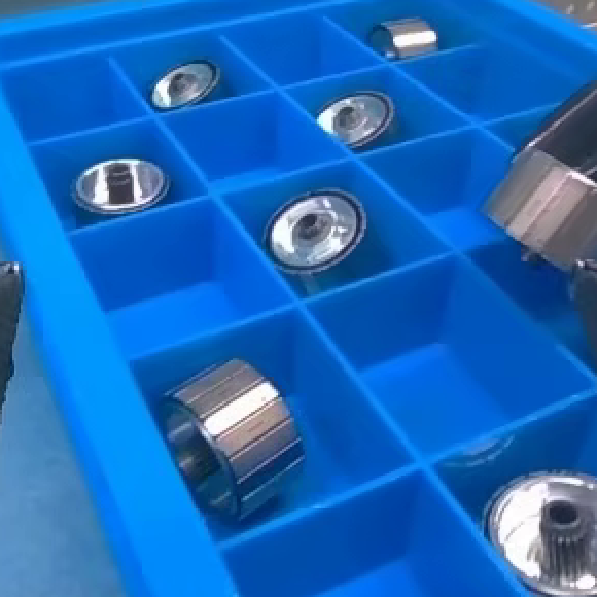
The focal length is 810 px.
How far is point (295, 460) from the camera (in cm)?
19.6
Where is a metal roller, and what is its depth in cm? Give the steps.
Location: (229, 427)
Edge pixels: (197, 375), (267, 501)
Apparent span = √((267 − 197)² + (501 − 375)²) = 144 px
True span ≈ 3.5 cm
Distance from the camera = focal length × true span ÷ apparent span = 810 × 3.5 ÷ 144 = 19.7 cm
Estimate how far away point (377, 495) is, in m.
0.175
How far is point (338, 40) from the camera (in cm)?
35.9
